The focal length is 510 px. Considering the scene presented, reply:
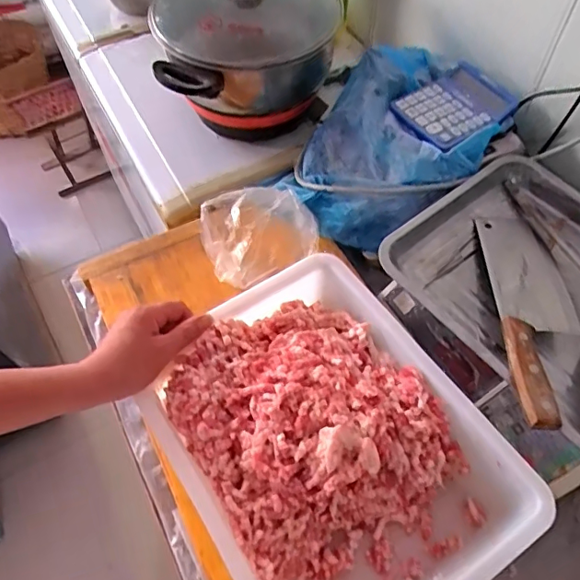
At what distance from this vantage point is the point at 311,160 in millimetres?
827

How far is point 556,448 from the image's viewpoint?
593 millimetres

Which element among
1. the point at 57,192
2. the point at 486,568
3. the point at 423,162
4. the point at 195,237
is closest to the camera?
the point at 486,568

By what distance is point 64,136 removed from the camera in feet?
6.106

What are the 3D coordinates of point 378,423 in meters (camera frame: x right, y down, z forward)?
(0.086, 0.129, 0.501)

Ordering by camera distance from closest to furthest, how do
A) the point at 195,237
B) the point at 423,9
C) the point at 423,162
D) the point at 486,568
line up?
the point at 486,568 < the point at 423,162 < the point at 195,237 < the point at 423,9

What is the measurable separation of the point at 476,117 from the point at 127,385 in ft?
1.961

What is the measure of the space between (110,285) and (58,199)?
1524 mm

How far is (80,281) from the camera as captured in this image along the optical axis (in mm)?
784

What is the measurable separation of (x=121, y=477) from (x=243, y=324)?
42.84 inches

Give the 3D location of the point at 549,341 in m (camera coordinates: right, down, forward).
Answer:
(0.316, 0.062, 0.626)

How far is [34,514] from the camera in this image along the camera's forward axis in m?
1.410

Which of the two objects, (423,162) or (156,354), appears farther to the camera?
(423,162)

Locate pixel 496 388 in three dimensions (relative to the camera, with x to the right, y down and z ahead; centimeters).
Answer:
(25.7, 12.2, 64.0)

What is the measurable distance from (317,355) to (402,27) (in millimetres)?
749

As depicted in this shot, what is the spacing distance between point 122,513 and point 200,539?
3.309 feet

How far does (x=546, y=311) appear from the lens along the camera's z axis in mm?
634

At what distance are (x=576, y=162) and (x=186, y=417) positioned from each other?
0.620 meters

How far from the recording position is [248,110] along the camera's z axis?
821 millimetres

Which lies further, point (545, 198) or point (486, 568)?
point (545, 198)

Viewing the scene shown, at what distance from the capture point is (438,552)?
55.8cm

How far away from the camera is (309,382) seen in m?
0.521

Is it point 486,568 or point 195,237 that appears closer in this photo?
point 486,568
